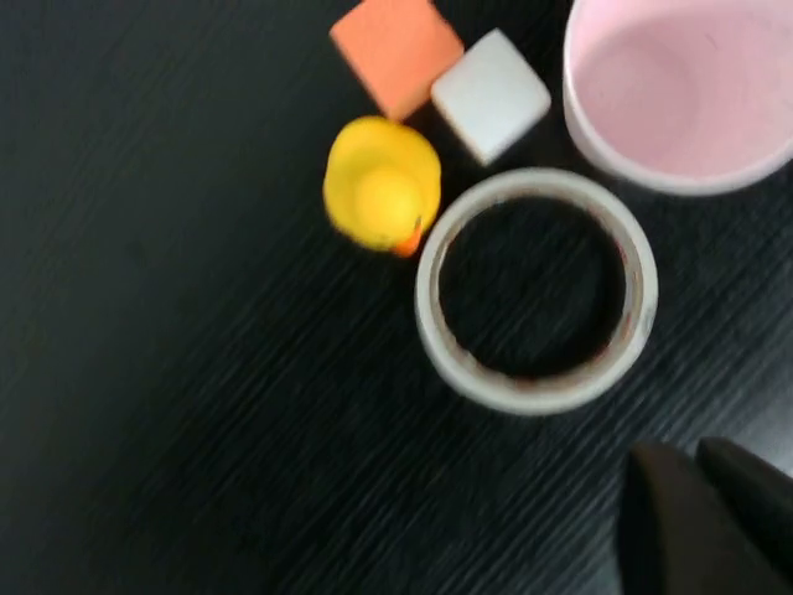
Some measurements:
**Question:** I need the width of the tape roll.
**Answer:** 9.6cm.

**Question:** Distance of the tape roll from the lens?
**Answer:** 30.7cm.

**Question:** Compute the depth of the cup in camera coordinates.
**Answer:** 31.4cm.

